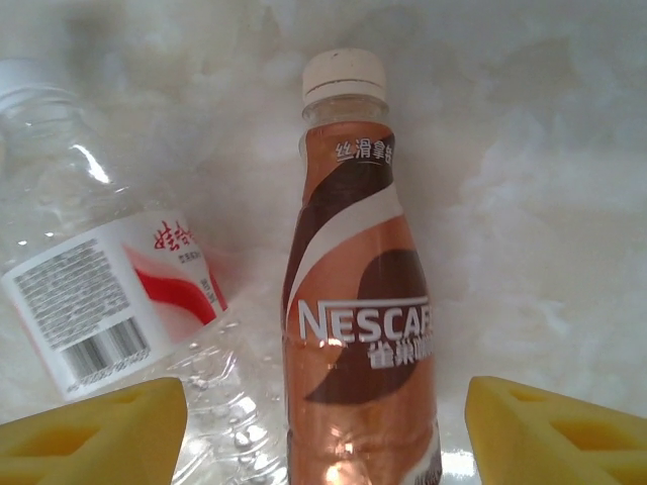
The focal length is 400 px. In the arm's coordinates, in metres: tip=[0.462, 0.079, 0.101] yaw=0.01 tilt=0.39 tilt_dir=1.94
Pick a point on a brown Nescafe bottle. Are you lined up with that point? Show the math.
Brown Nescafe bottle: at (359, 293)
Spot straight below the gripper: (339, 352)
Error right in the picture: about 0.006 m
Error up in the picture: about 0.018 m
Picture right, in the arm's axes = (cos(yaw), sin(yaw)) = (cos(0.01), sin(0.01)) = (1.000, 0.010)
Picture up, in the arm's axes = (-sin(yaw), cos(yaw)) = (-0.010, 1.000)
Move = error right * picture right + error up * picture up = 0.006 * (1.000, 0.010) + 0.018 * (-0.010, 1.000) = (0.006, 0.018) m
Target = tip + move = (0.462, 0.079) + (0.006, 0.018) = (0.468, 0.097) m
Length of the move = sqrt(0.006^2 + 0.018^2) = 0.019 m
Lined up (within 0.02 m)? 0.019 < 0.02, so yes
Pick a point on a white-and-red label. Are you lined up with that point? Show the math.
White-and-red label: at (111, 293)
Spot straight below the gripper: (339, 352)
Error right in the picture: about -0.074 m
Error up in the picture: about 0.017 m
Picture right, in the arm's axes = (cos(yaw), sin(yaw)) = (cos(0.01), sin(0.01)) = (1.000, 0.010)
Picture up, in the arm's axes = (-sin(yaw), cos(yaw)) = (-0.010, 1.000)
Move = error right * picture right + error up * picture up = -0.074 * (1.000, 0.010) + 0.017 * (-0.010, 1.000) = (-0.074, 0.016) m
Target = tip + move = (0.462, 0.079) + (-0.074, 0.016) = (0.388, 0.095) m
Length of the move = sqrt((-0.074)^2 + 0.016^2) = 0.076 m
Lined up (within 0.02 m)? 0.076 >= 0.02, so no
